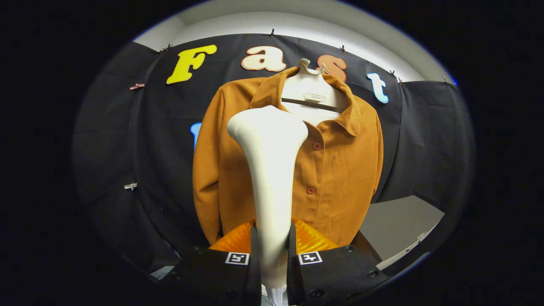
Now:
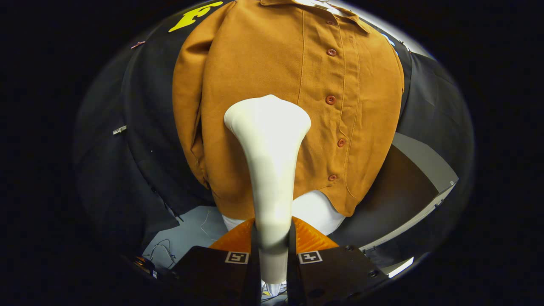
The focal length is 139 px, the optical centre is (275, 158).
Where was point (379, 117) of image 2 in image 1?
[346, 220]
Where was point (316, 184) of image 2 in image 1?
hidden
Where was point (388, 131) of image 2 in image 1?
[355, 226]
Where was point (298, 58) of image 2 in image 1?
hidden
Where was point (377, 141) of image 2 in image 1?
[344, 234]
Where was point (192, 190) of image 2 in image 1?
[200, 246]
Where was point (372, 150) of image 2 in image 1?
[341, 239]
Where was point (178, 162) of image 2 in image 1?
[188, 224]
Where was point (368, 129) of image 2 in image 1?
[336, 230]
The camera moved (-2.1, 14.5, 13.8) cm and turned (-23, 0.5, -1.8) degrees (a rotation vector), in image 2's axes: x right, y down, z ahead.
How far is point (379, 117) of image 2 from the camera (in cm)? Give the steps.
Same point in image 1: (346, 220)
Lens distortion: too large to triangulate
Depth by eye ≈ 19.3 cm
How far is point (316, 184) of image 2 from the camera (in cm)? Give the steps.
Same point in image 1: hidden, so can't triangulate
Depth by eye ≈ 25.9 cm
